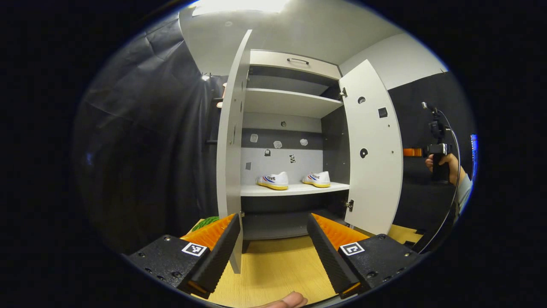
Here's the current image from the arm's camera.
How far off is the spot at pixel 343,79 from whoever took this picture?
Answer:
Somewhere near 50.2 centimeters.
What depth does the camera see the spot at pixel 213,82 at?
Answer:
That's 97.5 centimeters.
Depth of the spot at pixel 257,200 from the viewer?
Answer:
Roughly 70.3 centimeters from the viewpoint.
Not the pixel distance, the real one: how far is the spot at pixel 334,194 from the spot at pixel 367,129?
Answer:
Somewhere around 40.0 centimeters.
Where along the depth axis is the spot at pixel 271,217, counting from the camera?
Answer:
That's 62.5 centimeters.
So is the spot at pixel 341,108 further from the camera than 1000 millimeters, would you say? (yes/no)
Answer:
no
